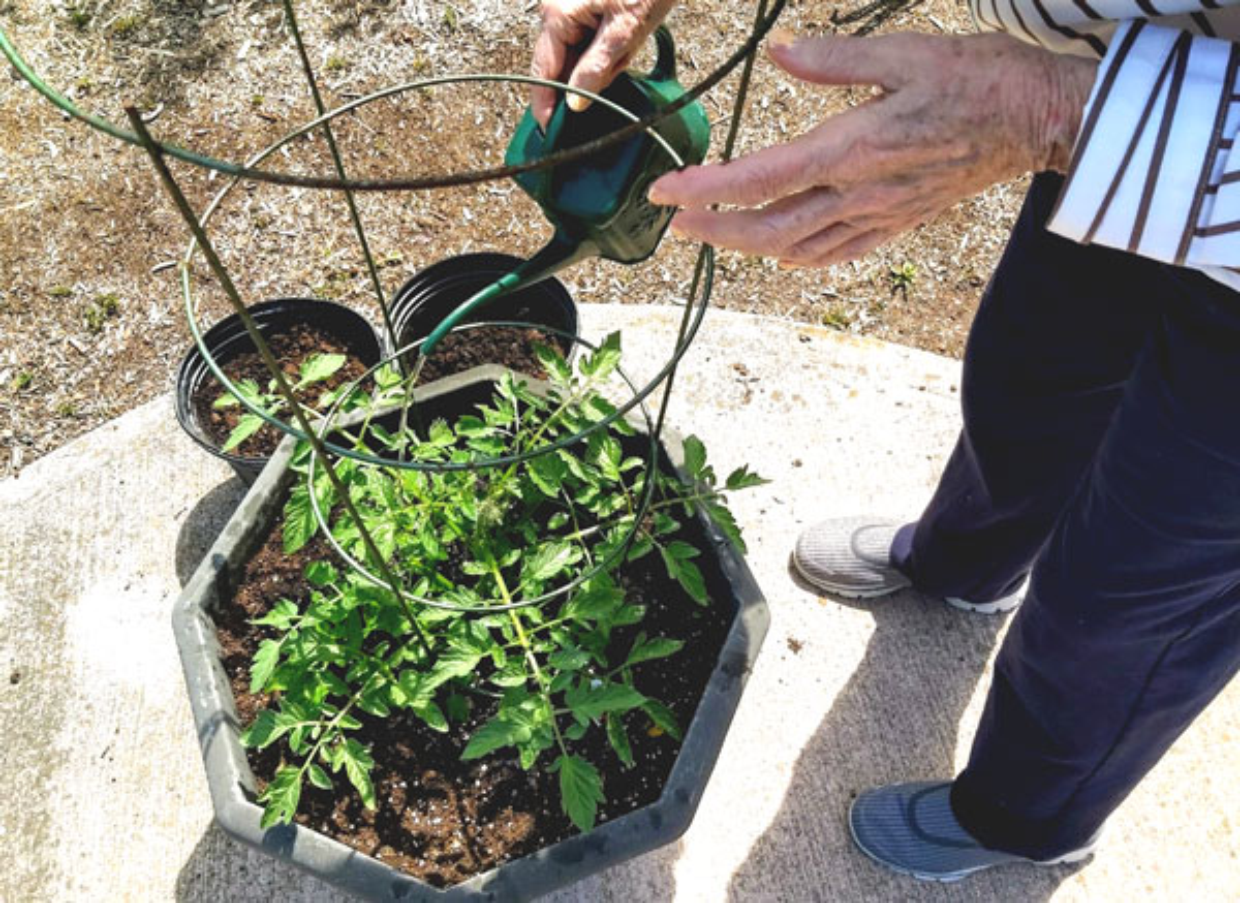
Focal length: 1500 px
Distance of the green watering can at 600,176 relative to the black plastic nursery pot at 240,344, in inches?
24.6
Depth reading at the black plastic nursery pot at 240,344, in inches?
56.6
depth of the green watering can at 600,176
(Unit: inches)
36.5
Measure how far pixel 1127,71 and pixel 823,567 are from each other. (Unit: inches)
25.2
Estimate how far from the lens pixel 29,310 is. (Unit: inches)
65.3
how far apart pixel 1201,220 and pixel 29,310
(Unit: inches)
50.3
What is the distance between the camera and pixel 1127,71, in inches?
32.8
